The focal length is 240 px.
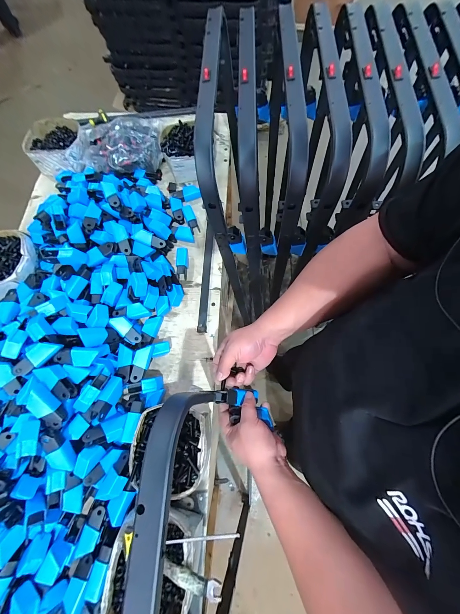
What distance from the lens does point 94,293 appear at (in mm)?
599

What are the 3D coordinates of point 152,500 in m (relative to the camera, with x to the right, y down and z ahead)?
(-0.081, 0.202, 0.255)

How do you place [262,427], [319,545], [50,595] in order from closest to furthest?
[319,545] → [262,427] → [50,595]

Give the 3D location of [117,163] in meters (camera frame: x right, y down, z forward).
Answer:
(-0.350, -0.445, 0.758)

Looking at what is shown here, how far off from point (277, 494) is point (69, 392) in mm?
413

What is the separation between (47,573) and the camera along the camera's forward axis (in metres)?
0.427

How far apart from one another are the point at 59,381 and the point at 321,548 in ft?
1.602

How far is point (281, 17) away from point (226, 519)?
1.703 metres

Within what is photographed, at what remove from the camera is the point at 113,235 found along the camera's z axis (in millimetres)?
627

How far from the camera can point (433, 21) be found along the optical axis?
52.1cm

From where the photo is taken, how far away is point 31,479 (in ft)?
1.440

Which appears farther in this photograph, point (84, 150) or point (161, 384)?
point (84, 150)

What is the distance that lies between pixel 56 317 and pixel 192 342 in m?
0.310

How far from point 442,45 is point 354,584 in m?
1.015

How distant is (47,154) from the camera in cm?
76.9

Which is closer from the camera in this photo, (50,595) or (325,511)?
(325,511)

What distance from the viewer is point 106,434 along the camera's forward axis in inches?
18.91

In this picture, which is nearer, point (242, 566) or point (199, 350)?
point (199, 350)

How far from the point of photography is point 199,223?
0.727m

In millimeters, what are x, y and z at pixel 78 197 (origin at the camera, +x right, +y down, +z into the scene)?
(-393, -285, 633)

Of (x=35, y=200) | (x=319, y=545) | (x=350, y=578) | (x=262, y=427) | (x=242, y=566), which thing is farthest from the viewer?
(x=242, y=566)

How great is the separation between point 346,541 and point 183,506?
0.340 m

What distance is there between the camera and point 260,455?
0.370 m
